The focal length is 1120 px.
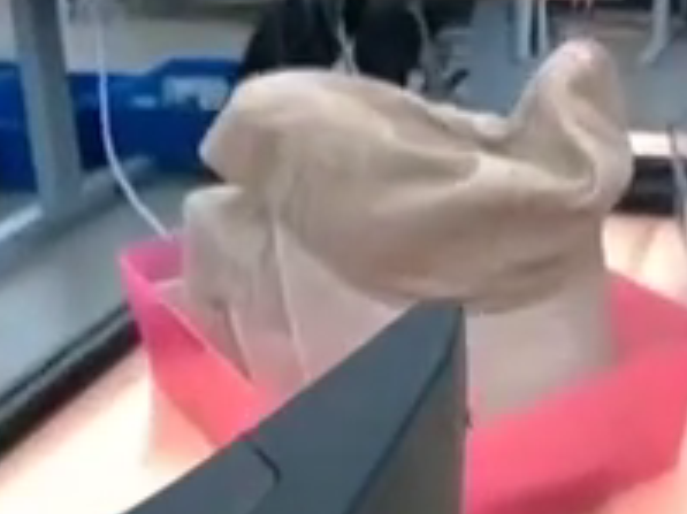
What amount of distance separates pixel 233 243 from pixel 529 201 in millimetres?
147

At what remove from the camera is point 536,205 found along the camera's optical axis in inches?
17.90

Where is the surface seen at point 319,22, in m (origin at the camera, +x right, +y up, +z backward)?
(-0.051, 0.551, -2.638)

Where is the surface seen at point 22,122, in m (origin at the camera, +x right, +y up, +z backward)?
(-0.908, 0.397, -3.415)

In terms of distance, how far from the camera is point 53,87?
121.40 inches

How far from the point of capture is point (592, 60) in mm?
496

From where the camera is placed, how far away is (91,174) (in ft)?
11.152

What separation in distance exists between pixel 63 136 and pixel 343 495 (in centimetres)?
316.8

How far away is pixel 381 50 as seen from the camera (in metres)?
2.560

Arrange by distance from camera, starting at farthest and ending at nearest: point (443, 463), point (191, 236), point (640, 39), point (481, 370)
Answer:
point (640, 39) → point (191, 236) → point (481, 370) → point (443, 463)

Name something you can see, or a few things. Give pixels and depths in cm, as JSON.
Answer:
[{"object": "tan hat", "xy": [415, 205], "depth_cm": 45.9}]

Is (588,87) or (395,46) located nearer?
(588,87)

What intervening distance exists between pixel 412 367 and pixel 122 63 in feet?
13.002

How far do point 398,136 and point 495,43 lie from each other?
2.557m

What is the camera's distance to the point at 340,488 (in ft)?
0.233

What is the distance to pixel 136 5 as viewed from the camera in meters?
4.678

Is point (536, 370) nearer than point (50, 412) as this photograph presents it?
Yes

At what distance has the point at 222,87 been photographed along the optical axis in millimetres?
3621
